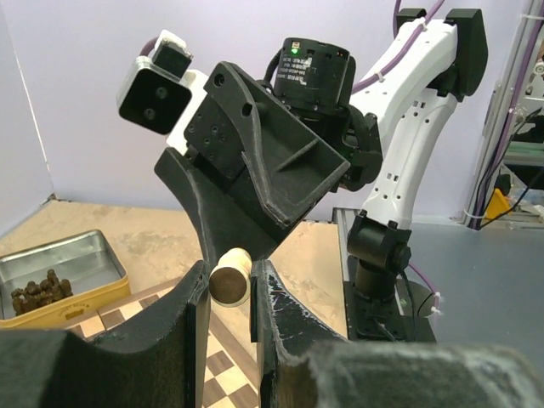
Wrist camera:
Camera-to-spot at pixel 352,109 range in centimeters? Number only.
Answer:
33.4
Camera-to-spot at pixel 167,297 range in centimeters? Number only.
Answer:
9.8
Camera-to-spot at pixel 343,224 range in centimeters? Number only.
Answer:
82.7
